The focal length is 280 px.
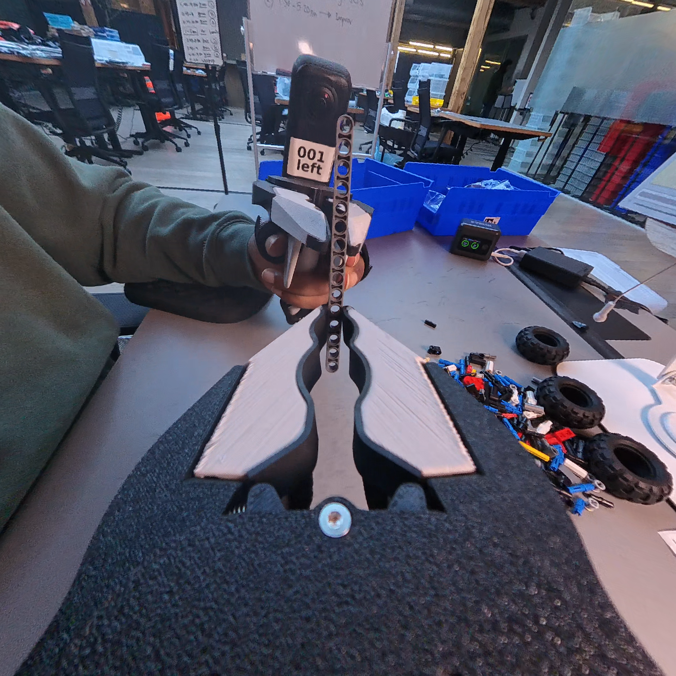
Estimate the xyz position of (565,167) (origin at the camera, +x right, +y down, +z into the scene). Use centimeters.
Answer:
(353.4, -264.3, 440.3)

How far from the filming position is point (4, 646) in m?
0.15

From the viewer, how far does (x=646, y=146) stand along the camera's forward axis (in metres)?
3.46

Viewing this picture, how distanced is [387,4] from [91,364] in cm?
263.9

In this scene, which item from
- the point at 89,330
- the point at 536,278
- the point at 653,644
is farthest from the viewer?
the point at 536,278

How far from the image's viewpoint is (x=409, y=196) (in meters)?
0.56

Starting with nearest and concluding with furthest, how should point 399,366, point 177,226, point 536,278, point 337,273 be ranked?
point 399,366, point 337,273, point 177,226, point 536,278

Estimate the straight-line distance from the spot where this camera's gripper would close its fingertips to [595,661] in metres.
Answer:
0.13

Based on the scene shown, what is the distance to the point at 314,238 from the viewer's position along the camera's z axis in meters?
0.14

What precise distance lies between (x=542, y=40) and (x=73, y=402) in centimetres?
758.5

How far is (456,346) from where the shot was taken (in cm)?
35.7

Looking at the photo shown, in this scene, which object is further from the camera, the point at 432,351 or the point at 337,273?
the point at 432,351

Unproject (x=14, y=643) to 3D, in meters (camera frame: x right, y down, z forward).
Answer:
(-0.167, 0.158, 0.147)

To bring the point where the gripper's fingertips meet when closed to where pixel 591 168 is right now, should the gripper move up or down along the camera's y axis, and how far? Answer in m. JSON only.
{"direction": "up", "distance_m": 2.404}

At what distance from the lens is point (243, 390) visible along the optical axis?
0.09 meters

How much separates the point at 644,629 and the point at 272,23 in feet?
8.84

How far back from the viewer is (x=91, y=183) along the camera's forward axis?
1.042ft

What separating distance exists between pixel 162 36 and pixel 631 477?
6.77 meters

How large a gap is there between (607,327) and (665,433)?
0.20 metres

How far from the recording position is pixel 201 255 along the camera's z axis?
32.4 cm

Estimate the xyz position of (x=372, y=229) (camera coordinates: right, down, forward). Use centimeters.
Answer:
(6.9, -21.7, 56.7)

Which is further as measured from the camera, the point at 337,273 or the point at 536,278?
the point at 536,278

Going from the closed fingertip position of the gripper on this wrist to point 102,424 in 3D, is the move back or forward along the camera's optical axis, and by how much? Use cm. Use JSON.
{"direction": "forward", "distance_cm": 8.5}

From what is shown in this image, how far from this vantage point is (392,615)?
4.1cm

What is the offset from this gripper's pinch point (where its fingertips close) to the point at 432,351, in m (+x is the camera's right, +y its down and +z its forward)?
(0.113, 0.030, 0.186)

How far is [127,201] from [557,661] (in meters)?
0.46

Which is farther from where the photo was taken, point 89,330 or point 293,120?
point 89,330
